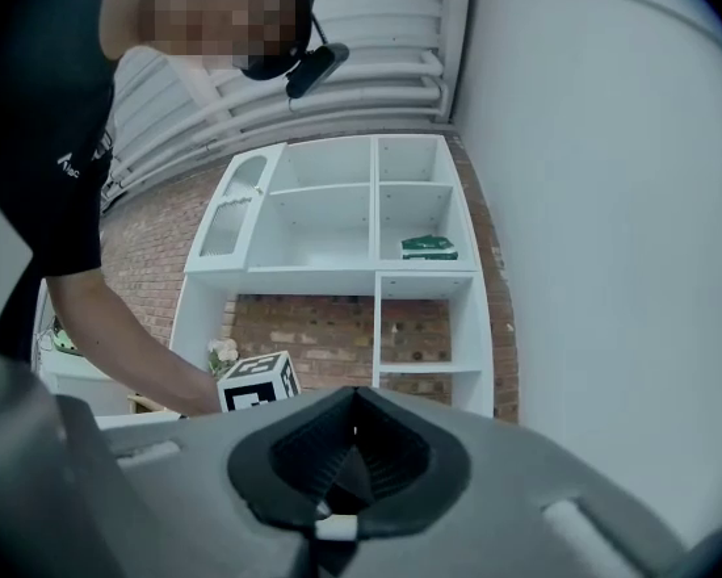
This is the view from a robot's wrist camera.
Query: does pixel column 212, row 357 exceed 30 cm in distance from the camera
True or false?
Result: True
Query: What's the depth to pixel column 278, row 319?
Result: The camera is separated from pixel column 278, row 319 by 86 cm.
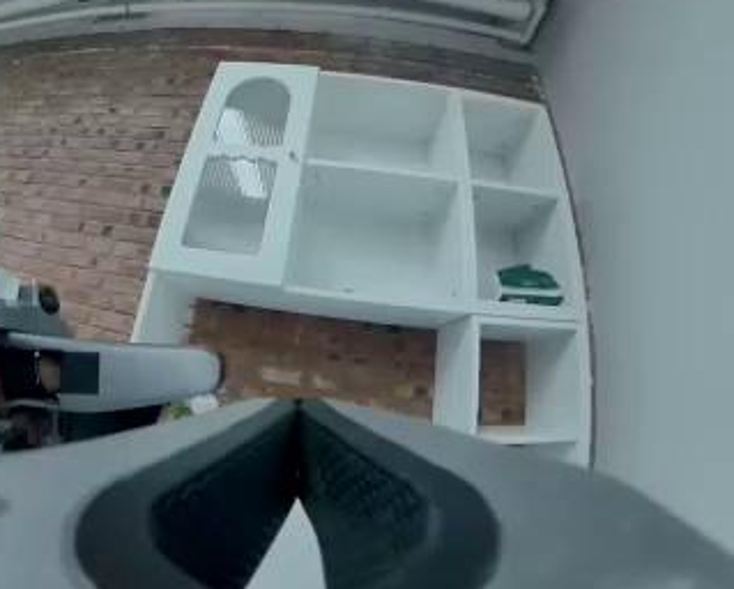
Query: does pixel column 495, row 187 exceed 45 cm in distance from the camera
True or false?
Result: True
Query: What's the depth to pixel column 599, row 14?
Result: The camera is separated from pixel column 599, row 14 by 103 cm.
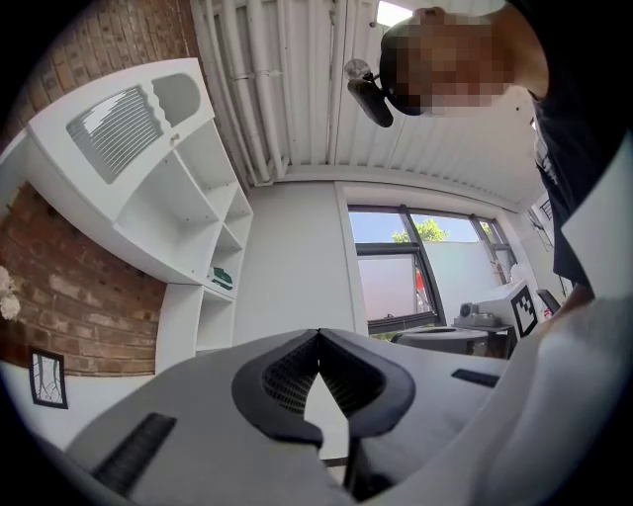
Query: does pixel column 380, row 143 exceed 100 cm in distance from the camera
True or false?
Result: True
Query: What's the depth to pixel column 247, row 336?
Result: The camera is separated from pixel column 247, row 336 by 97 cm.
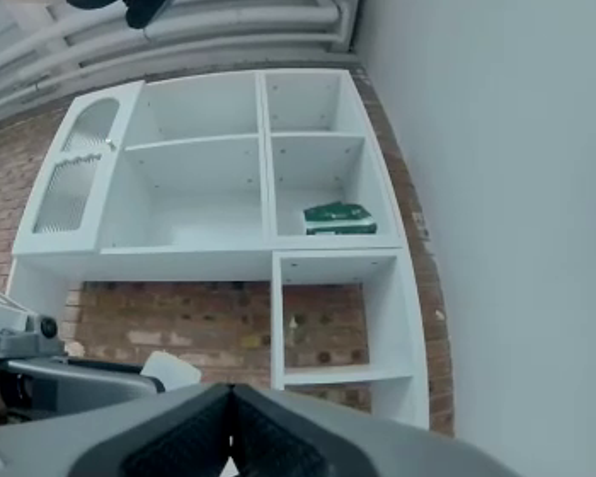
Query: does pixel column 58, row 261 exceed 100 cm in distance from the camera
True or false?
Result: False
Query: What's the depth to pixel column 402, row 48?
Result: The camera is separated from pixel column 402, row 48 by 104 cm.
